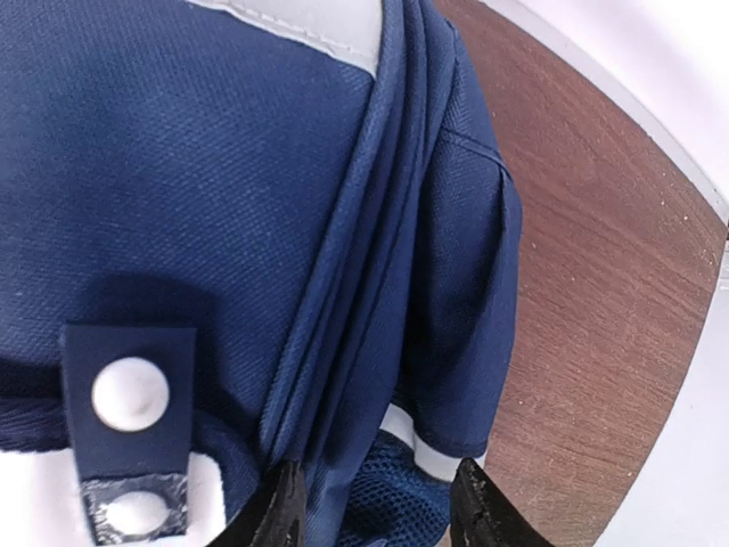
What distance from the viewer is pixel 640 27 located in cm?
15.2

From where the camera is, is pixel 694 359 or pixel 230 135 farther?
pixel 694 359

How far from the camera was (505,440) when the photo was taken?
188 mm

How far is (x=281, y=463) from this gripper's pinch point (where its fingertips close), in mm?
25

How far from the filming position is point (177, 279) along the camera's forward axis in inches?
3.11

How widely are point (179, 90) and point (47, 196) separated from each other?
0.126ft

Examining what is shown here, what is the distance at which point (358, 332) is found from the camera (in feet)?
0.34

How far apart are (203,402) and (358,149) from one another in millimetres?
74

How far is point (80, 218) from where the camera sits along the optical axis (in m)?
0.07

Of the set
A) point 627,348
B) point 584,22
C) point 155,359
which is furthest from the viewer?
point 627,348

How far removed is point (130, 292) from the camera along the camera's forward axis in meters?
0.07

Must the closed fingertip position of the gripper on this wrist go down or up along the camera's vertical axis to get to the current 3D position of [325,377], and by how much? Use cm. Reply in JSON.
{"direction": "up", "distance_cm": 2.6}

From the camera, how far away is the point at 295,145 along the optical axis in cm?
9.0

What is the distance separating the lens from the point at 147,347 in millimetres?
68

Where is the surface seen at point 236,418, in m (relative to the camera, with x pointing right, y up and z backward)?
(-0.033, -0.036, -0.087)

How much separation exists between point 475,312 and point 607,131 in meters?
0.16

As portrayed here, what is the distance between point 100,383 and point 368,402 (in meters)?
0.07

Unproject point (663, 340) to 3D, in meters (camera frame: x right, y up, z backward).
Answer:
(0.202, -0.047, -0.210)

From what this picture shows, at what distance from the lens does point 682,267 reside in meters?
0.21

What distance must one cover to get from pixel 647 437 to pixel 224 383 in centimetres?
28.8

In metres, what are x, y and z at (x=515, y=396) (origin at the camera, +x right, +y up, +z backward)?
(0.077, -0.066, -0.187)

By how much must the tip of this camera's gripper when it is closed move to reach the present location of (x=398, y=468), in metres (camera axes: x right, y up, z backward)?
(0.008, -0.016, -0.033)

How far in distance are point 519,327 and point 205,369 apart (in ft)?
0.50

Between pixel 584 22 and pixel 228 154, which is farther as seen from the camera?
pixel 584 22

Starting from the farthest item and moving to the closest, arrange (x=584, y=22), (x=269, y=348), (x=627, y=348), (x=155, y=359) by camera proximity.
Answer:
(x=627, y=348), (x=584, y=22), (x=269, y=348), (x=155, y=359)

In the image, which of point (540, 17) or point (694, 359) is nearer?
point (540, 17)

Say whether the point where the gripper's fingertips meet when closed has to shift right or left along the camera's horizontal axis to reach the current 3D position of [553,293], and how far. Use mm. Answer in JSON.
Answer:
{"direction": "right", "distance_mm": 94}
